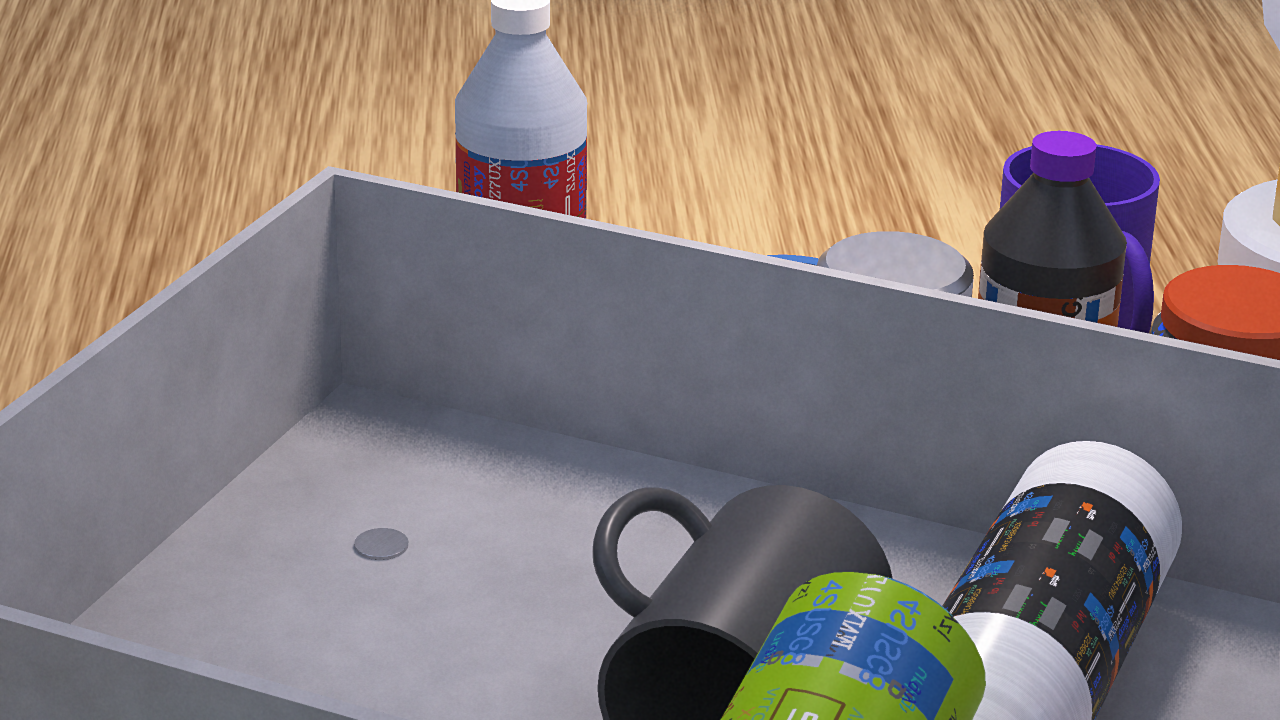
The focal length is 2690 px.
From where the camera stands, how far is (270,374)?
130.3 cm

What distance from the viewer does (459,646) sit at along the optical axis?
1.170 meters

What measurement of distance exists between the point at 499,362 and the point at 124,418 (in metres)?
0.215

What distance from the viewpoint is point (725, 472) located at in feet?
4.278

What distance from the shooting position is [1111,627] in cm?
109.2

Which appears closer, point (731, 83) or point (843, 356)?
point (843, 356)

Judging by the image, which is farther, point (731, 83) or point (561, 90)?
point (731, 83)

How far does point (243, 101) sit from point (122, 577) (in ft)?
1.835

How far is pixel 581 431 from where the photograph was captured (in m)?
1.329

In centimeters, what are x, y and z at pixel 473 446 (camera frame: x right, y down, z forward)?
(-8.2, 4.3, 132.2)

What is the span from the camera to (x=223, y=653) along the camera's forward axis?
1162 millimetres

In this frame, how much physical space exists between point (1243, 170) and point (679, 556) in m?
0.571

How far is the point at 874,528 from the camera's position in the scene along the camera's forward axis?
4.137 ft

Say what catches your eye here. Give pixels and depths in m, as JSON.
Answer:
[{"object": "coin", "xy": [381, 543], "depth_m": 1.239}]

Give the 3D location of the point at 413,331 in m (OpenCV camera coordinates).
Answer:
(-0.113, -0.014, 1.344)

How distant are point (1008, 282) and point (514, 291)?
0.782 ft

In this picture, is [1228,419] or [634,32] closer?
[1228,419]

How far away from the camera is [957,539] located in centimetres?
125.4
